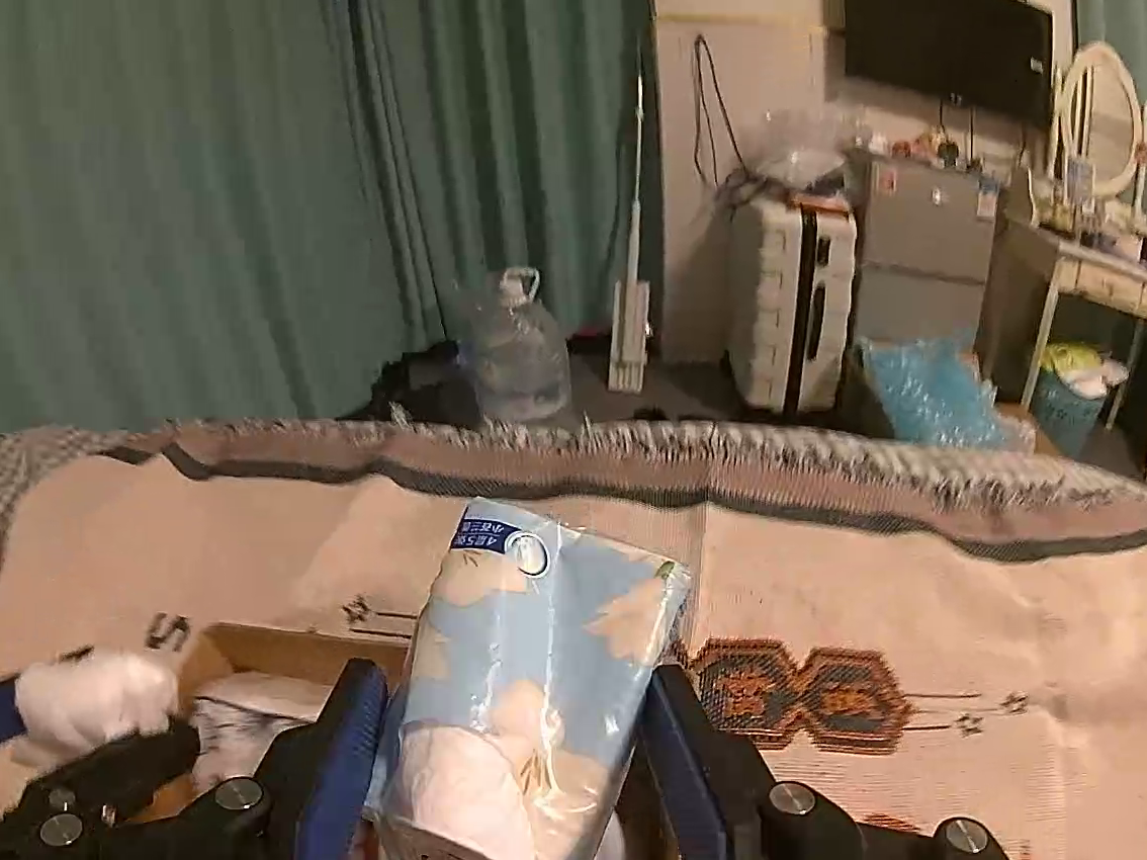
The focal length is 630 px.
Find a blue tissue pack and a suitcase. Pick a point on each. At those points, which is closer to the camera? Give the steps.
Blue tissue pack: at (535, 685), depth ~ 10.8 cm
Suitcase: at (795, 302), depth ~ 140.8 cm
Comparison: 10.8 < 140.8
Closer: blue tissue pack
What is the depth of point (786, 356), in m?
1.510
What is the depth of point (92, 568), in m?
0.413
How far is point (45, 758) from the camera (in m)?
0.145
